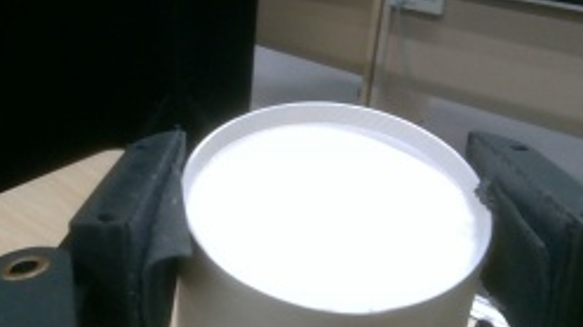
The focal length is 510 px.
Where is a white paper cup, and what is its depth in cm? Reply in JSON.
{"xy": [342, 219], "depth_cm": 8.6}
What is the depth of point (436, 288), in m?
0.074
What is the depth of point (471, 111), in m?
2.352
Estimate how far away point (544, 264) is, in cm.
7.4
